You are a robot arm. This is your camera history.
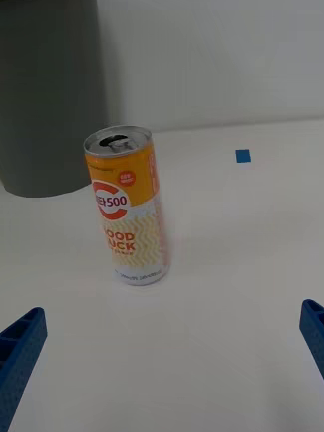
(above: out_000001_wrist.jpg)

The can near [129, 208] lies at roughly 29.8 cm from the camera.
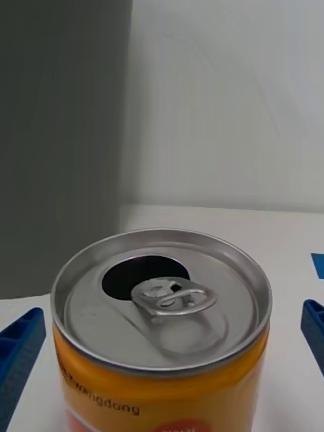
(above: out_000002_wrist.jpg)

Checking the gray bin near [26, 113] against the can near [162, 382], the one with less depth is the can.
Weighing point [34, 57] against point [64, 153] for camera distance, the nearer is point [34, 57].
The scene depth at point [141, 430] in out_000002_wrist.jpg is 7.9 cm.
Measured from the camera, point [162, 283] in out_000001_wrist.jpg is 34.9 cm away.
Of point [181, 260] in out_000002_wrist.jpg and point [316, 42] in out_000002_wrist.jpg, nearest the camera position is point [181, 260] in out_000002_wrist.jpg.
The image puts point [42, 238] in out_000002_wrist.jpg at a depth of 27.5 cm.
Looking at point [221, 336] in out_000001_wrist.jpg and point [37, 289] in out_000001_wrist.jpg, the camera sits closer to point [221, 336] in out_000001_wrist.jpg.
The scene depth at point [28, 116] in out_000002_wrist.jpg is 23.1 cm.
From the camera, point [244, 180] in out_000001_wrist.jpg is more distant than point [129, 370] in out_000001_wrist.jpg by 19.4 cm.
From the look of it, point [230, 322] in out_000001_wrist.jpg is 30.5 cm from the camera.
